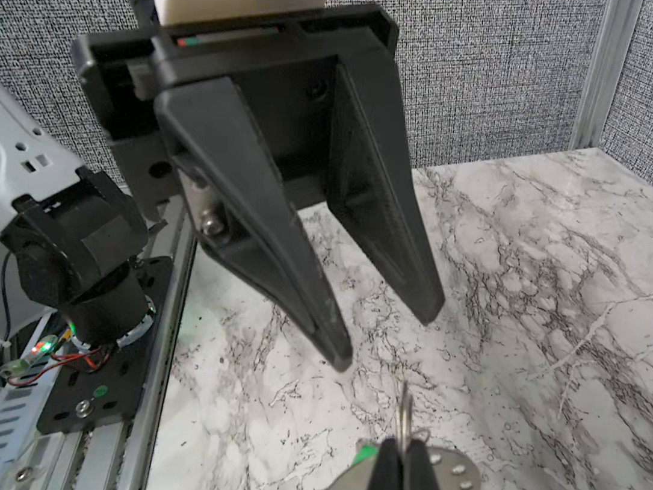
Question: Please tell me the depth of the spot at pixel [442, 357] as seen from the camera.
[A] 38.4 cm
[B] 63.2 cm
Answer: A

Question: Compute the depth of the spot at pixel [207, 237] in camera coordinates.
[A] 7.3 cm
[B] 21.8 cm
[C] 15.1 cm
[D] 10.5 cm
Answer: C

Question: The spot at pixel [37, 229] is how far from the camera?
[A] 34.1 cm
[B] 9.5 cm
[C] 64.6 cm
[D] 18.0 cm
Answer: A

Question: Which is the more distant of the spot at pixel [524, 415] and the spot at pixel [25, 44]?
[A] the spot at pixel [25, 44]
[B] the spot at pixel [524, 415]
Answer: A

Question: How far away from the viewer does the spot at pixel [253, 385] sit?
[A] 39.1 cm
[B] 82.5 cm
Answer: A

